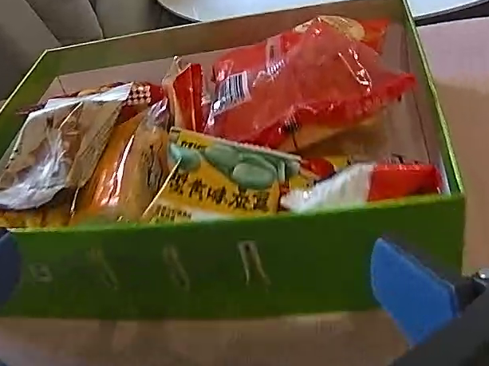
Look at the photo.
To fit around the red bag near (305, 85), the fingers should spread 6.2 centimeters.
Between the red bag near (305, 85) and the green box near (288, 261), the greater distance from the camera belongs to the red bag.
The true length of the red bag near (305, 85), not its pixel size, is 9.7 centimeters.
